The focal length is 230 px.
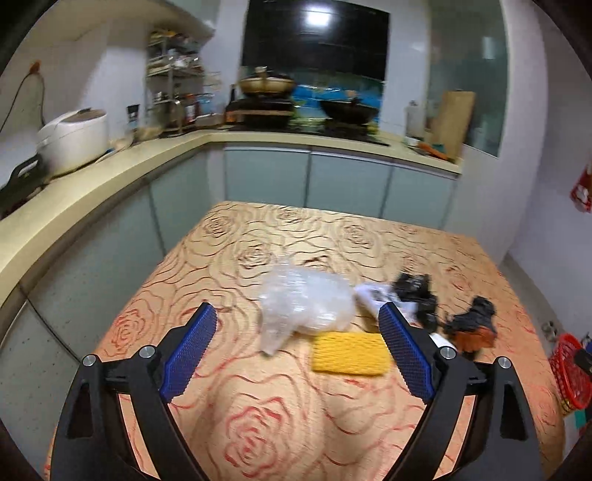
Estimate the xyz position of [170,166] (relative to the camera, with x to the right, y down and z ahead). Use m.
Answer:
(-0.383, -0.244, 0.593)

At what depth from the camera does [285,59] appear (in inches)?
38.21

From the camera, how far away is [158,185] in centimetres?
54.2

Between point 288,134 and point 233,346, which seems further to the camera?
point 288,134

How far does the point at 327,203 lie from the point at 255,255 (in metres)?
0.711

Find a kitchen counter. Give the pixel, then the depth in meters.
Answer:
(111, 178), 0.333 meters

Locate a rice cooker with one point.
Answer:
(72, 143)

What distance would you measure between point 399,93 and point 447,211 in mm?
827

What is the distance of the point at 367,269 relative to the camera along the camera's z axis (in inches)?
13.19

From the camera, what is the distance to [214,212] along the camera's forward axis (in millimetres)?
456

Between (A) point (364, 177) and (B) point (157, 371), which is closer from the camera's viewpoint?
(B) point (157, 371)

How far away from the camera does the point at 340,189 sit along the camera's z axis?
95.6 centimetres

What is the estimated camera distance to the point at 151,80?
2.394ft

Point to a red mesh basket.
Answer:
(568,366)

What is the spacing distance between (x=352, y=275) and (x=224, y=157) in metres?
0.801

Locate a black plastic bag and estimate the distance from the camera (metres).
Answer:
(477,315), 0.195 metres

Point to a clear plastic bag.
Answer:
[303,303]

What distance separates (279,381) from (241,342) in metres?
0.059

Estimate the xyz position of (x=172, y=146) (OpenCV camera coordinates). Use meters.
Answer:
(-0.380, -0.309, 0.584)

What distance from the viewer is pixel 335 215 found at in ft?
1.556

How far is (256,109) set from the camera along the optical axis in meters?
0.877

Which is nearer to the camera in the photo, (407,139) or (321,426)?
(321,426)
